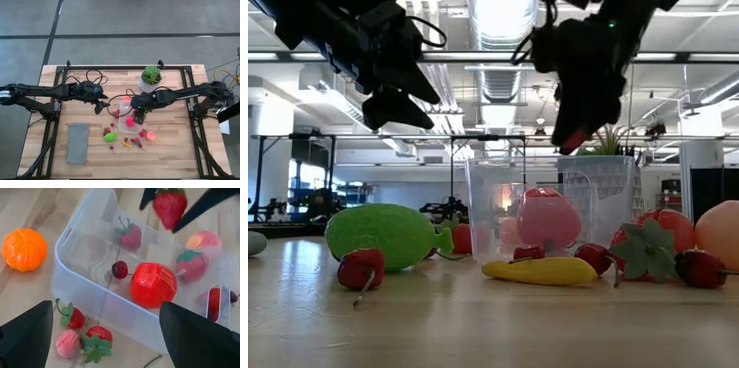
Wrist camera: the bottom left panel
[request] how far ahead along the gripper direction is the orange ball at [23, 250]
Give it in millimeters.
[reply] roughly 159 mm
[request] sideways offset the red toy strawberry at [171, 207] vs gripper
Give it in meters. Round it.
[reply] right 0.07 m
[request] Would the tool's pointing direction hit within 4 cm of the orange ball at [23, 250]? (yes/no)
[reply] no
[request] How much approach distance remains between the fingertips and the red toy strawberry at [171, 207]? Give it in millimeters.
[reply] roughly 132 mm
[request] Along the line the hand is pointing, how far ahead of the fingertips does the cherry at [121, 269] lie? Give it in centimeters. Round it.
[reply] roughly 20 cm
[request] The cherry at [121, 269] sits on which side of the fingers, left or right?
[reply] right
